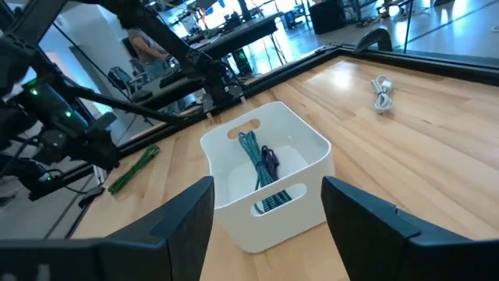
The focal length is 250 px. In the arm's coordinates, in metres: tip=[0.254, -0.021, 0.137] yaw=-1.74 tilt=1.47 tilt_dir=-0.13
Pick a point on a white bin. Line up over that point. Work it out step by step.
White bin: at (257, 230)
Spot straight below the gripper: below the picture
Error right in the picture: about -0.053 m
Error up in the picture: about 0.106 m
Picture right, in the arm's axes = (cos(yaw), sin(yaw)) = (cos(-1.74), sin(-1.74)) = (-0.168, -0.986)
Picture up, in the arm's axes = (-sin(yaw), cos(yaw)) = (0.986, -0.168)
Move = error right * picture right + error up * picture up = -0.053 * (-0.168, -0.986) + 0.106 * (0.986, -0.168) = (0.113, 0.034) m
Target = tip + move = (0.254, -0.021) + (0.113, 0.034) = (0.367, 0.013) m
Distance to move = sqrt(0.113^2 + 0.034^2) = 0.118 m
Lined up already (within 0.02 m)? 0.118 >= 0.02, so no
